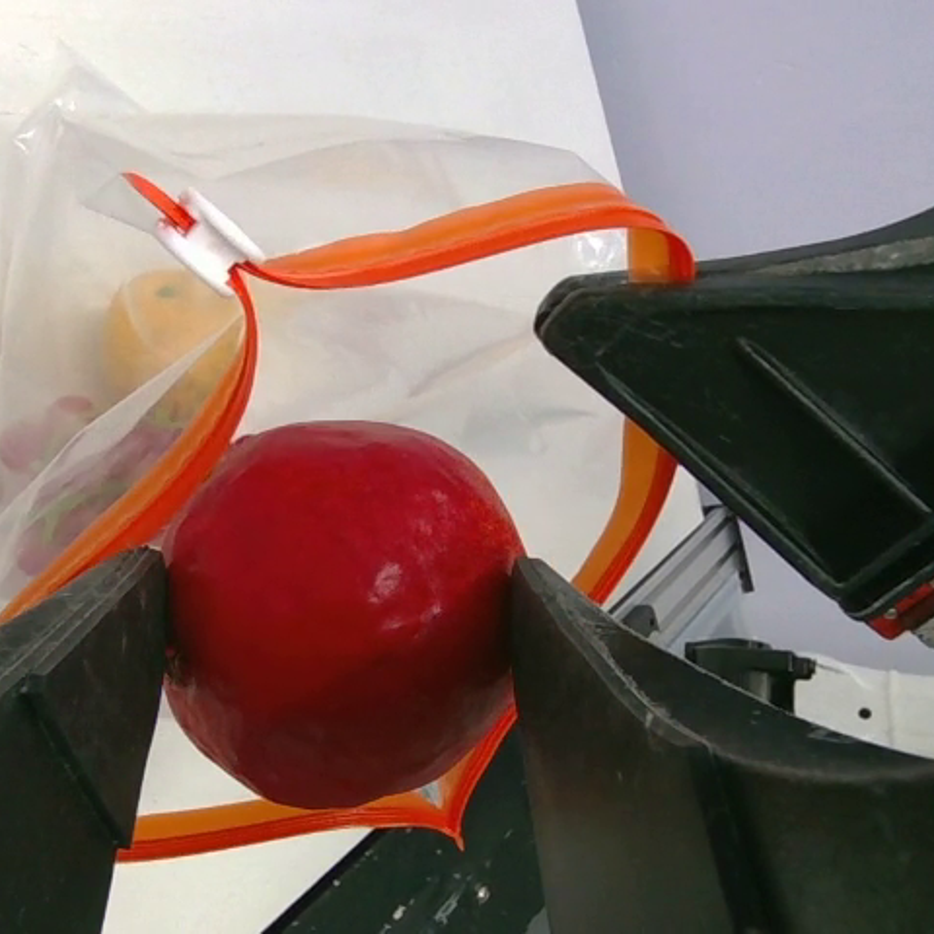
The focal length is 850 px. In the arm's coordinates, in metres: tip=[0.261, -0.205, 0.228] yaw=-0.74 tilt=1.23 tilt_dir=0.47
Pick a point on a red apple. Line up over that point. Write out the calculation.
Red apple: at (343, 549)
Where the gripper would land: (337, 570)
Error right in the picture ≈ -0.015 m
Error up in the picture ≈ 0.002 m
Picture right, in the arm's axes = (cos(yaw), sin(yaw)) = (cos(-0.74), sin(-0.74)) = (0.738, -0.674)
Picture up, in the arm's axes = (-sin(yaw), cos(yaw)) = (0.674, 0.738)
Move = error right × picture right + error up × picture up = -0.015 × (0.738, -0.674) + 0.002 × (0.674, 0.738) = (-0.010, 0.012) m
Goal = tip + move = (0.261, -0.205) + (-0.010, 0.012) = (0.251, -0.193) m
Distance to move = √((-0.010)² + 0.012²) = 0.016 m
Already lined up (within 0.02 m)? 0.016 < 0.02, so yes
